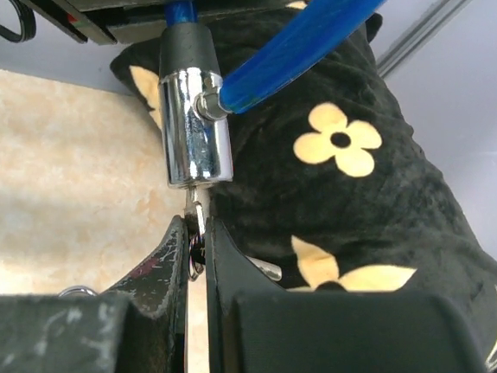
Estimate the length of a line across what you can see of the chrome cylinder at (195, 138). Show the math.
Real span ≈ 4.2 cm
Endpoints: (188, 68), (201, 184)
Apparent span = √((201 - 188)² + (184 - 68)²) = 117 px
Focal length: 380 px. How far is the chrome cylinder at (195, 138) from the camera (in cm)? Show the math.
Depth = focal length × real span / apparent span = 380 × 4.2 / 117 = 13.6 cm
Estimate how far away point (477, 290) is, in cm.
44.0
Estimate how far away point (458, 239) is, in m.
0.446
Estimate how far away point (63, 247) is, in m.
0.436
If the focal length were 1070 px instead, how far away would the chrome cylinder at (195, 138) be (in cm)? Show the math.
Depth = focal length × real span / apparent span = 1070 × 4.2 / 117 = 38.4 cm
